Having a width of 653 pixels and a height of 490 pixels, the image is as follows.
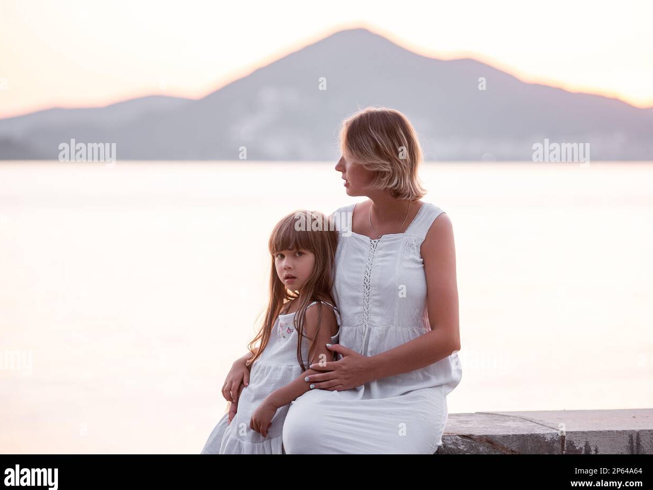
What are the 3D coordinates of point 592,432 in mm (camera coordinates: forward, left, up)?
(2707, -940, -663)

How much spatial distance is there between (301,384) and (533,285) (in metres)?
7.37

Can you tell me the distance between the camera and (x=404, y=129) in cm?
271

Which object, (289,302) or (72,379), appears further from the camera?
(72,379)

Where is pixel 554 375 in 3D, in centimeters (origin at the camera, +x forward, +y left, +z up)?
(584, -174, -100)

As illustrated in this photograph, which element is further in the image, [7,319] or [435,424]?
[7,319]

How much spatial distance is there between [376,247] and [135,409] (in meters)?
2.82

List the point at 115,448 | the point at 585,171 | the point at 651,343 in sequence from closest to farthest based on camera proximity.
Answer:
1. the point at 115,448
2. the point at 651,343
3. the point at 585,171

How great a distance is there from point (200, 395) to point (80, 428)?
0.92m

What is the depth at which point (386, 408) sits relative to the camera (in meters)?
2.46

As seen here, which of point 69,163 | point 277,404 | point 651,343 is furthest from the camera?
point 69,163

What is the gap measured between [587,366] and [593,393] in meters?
0.73

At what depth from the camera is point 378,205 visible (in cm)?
282

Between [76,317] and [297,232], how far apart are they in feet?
18.0

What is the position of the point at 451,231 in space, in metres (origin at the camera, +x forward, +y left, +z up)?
(2.67, -0.43, 0.05)

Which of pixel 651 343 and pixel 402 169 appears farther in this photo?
pixel 651 343

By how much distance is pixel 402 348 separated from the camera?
8.17ft

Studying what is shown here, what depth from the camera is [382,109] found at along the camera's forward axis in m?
2.73

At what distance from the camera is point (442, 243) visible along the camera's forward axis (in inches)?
104

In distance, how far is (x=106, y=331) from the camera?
6978mm

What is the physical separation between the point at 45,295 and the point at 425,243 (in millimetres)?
6906
